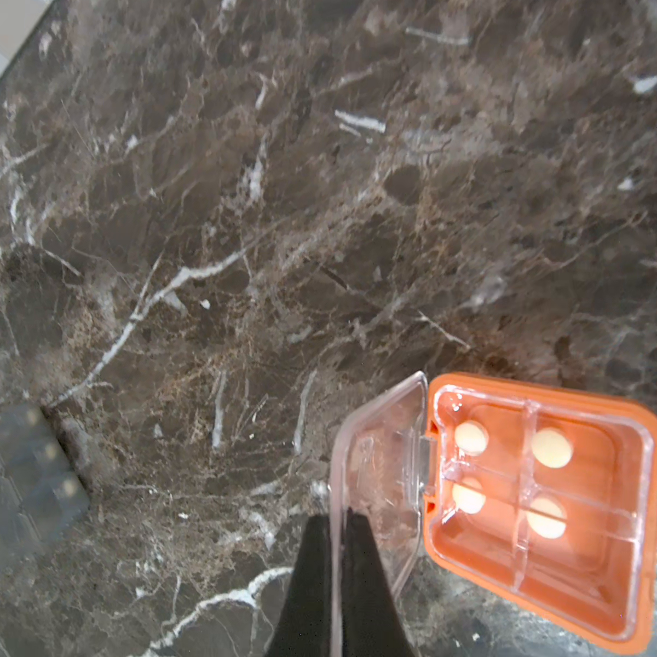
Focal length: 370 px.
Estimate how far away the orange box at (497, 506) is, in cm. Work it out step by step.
Actual size ≈ 6.8 cm
Opposite edges: (484, 587), (518, 383)
Size in pixels = √((518 - 484)² + (587 - 383)²) = 207 px
Depth = focal length · actual size / size in pixels = 370 · 6.8 / 207 = 12.2 cm
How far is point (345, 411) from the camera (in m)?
0.176
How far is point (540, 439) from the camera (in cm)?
11.7
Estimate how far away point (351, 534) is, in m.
0.085
